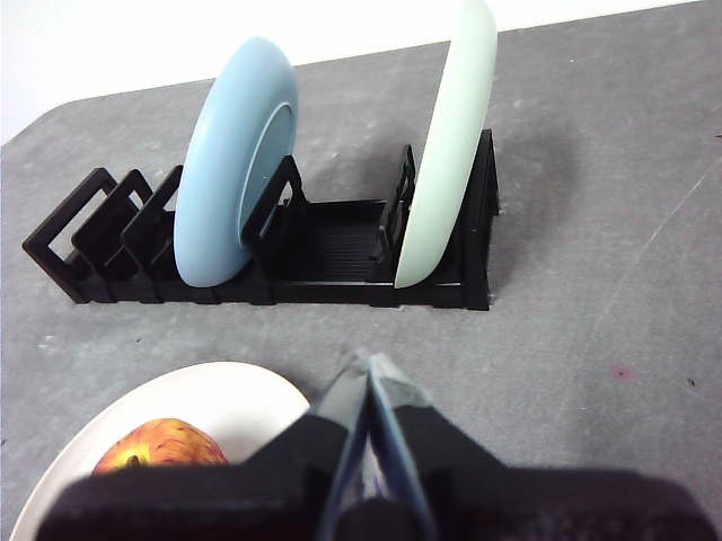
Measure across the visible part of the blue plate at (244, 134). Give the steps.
Real size ≈ 17.9 cm
Opposite edges: (187, 282), (278, 49)
Size in the image = √((278 - 187)² + (282 - 49)²) = 250 px
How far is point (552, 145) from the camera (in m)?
0.479
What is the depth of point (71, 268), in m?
0.477
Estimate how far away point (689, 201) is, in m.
0.387
